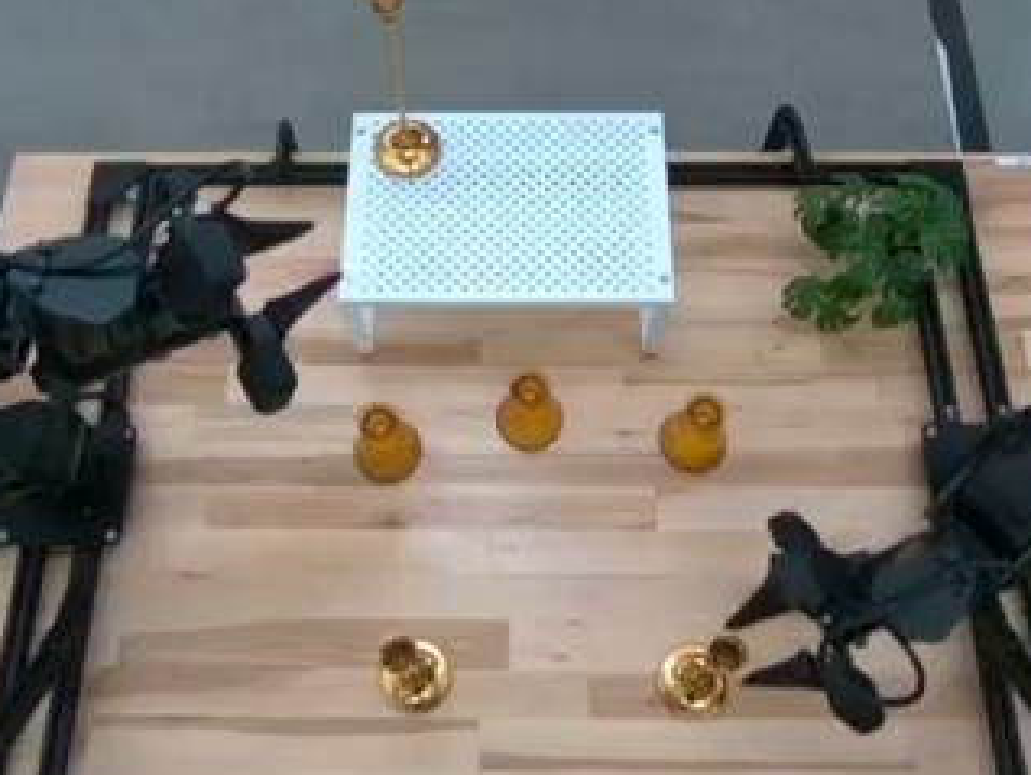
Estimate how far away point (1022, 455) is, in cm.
77.5
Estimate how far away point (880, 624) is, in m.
0.82
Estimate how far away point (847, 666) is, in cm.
80.1
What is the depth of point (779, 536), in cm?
89.3
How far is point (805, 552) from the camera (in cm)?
81.2
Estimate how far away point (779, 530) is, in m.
0.90
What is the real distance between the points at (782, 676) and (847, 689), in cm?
6.6
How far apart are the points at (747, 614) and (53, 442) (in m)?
0.63
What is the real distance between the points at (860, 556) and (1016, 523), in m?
0.12
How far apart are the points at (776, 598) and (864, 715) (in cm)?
13.0
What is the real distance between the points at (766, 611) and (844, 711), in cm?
13.1
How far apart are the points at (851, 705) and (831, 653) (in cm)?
6.2
